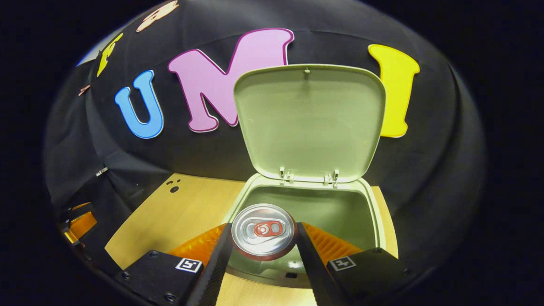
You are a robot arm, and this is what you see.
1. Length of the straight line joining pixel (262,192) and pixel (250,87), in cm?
~20.2 cm
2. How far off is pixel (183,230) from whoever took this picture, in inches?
~15.8 in
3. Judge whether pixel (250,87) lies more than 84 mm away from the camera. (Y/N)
Y
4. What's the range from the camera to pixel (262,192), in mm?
~268 mm
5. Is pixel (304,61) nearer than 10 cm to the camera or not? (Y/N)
N
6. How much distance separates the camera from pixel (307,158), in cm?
~21.7 cm
